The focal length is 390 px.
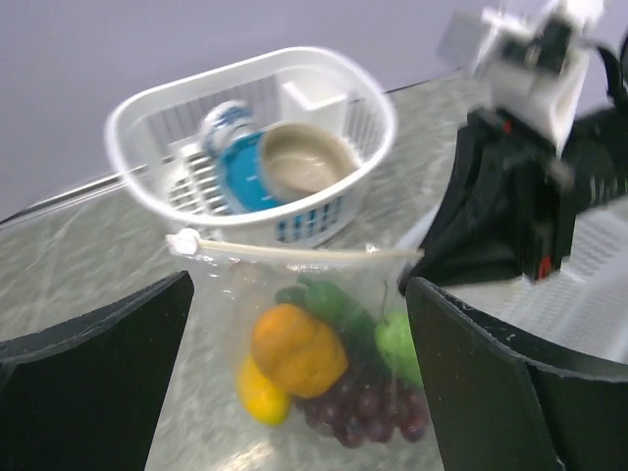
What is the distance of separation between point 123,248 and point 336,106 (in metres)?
0.435

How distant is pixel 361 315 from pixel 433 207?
0.436 metres

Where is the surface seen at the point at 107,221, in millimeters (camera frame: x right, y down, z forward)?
(-353, -29, 656)

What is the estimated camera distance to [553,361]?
0.073m

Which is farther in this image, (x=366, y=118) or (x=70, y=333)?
(x=366, y=118)

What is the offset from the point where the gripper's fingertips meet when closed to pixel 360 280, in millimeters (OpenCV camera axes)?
(40, 12, 123)

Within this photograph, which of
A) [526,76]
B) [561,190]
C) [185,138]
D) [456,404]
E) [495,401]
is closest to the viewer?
[495,401]

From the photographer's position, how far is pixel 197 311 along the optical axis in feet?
1.840

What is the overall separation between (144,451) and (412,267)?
0.648 feet

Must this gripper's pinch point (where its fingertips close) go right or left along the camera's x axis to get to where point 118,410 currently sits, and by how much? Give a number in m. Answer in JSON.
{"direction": "left", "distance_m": 0.044}

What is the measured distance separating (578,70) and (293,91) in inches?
22.49

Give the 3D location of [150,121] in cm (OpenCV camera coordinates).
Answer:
(-26.4, -19.1, 62.3)

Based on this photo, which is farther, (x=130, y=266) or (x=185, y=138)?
(x=185, y=138)

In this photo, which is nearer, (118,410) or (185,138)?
(118,410)

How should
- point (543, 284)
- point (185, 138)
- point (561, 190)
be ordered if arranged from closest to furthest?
point (561, 190) → point (543, 284) → point (185, 138)

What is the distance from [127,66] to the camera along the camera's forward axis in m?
0.583

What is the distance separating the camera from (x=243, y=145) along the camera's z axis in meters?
0.620

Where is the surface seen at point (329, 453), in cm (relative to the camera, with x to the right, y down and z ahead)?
(2.0, 25.7, 45.5)

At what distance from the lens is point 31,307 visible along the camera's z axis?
56.4 cm

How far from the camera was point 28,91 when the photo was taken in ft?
1.793

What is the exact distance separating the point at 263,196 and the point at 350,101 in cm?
24.4

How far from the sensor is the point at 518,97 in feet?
0.601

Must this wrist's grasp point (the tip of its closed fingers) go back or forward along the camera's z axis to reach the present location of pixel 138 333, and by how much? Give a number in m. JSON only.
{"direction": "back", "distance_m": 0.043}

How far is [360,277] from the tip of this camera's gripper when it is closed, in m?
0.128

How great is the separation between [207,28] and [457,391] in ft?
2.139

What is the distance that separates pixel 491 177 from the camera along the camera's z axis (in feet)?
0.678

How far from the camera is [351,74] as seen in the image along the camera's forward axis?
63.9 centimetres
